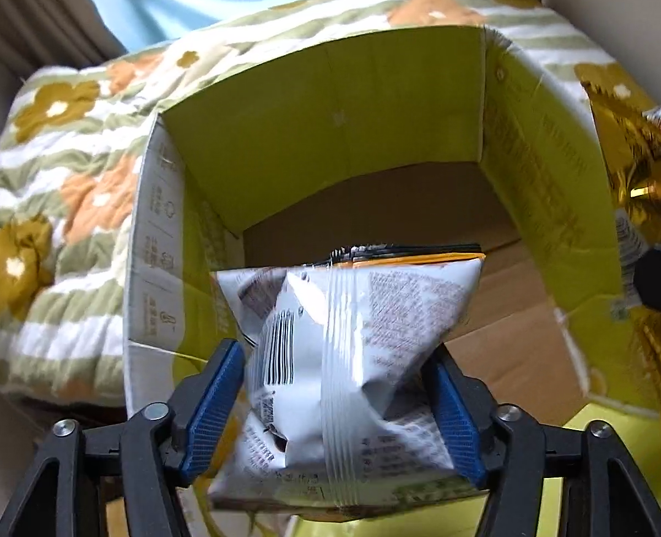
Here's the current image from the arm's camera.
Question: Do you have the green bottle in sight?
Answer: No

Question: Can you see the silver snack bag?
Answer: Yes

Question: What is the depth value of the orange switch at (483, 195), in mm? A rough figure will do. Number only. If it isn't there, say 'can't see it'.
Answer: can't see it

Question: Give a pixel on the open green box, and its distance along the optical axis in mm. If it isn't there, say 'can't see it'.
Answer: (334, 105), 222 millimetres

